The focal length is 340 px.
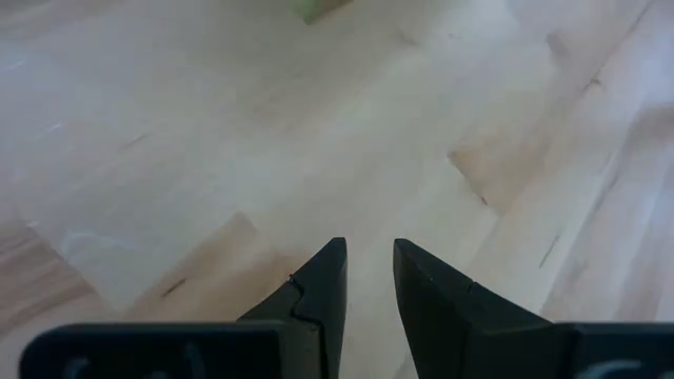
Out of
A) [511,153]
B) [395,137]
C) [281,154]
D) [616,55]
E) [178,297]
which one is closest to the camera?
[178,297]

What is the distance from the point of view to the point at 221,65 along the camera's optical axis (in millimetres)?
136

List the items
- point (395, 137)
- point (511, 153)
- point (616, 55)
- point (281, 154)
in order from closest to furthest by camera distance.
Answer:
1. point (281, 154)
2. point (395, 137)
3. point (511, 153)
4. point (616, 55)

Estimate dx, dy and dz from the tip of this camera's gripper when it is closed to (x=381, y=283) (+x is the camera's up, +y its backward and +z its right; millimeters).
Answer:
(-19, -32, 7)

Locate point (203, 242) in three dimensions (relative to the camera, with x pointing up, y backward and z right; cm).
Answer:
(-1.8, -11.9, -4.8)

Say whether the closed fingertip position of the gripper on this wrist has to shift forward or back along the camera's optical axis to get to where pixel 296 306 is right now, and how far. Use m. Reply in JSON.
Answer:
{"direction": "back", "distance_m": 0.047}

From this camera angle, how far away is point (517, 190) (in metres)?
0.185

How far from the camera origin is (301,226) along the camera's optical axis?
13.4cm

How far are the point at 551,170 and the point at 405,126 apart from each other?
0.329 ft

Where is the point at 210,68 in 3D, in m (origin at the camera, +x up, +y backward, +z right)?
(0.049, -0.134, -0.051)

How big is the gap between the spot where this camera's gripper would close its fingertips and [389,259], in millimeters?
38

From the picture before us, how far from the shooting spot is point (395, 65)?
0.171 metres

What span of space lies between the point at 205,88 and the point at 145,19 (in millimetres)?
34

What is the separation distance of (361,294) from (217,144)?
8.1cm

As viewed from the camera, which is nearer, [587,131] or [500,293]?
[500,293]

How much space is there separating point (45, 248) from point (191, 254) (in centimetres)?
4.1

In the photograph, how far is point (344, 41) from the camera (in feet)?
0.533

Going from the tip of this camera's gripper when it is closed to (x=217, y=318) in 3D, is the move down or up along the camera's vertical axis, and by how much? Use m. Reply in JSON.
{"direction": "down", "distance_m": 0.024}

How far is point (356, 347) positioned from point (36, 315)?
103 mm

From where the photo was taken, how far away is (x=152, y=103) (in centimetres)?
12.3

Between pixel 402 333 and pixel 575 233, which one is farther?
pixel 575 233

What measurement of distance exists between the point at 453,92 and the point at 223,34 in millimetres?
117

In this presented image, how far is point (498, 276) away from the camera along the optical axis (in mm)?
166

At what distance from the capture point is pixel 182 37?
0.132 metres

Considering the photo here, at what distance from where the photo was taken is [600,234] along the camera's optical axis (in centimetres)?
20.4

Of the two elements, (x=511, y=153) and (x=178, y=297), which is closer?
(x=178, y=297)

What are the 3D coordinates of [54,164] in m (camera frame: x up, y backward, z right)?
(0.009, -0.107, -0.091)
